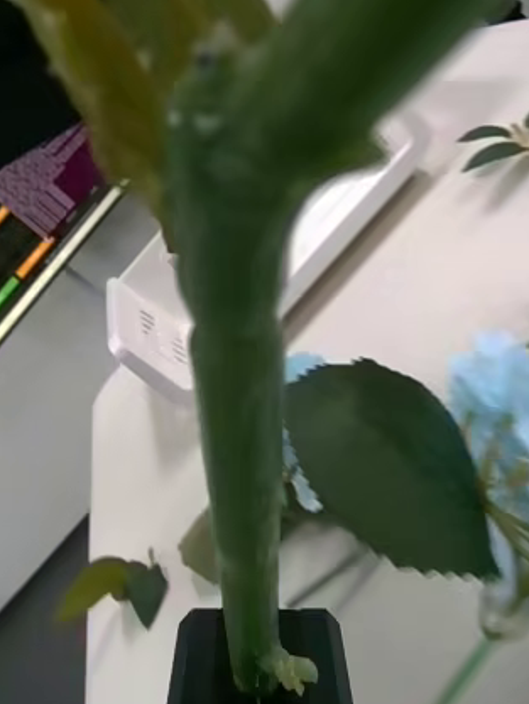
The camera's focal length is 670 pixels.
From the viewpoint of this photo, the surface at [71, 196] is 2.04 meters away.
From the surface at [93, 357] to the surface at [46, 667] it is 1.10 meters.
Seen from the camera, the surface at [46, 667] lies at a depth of 2.37 meters.
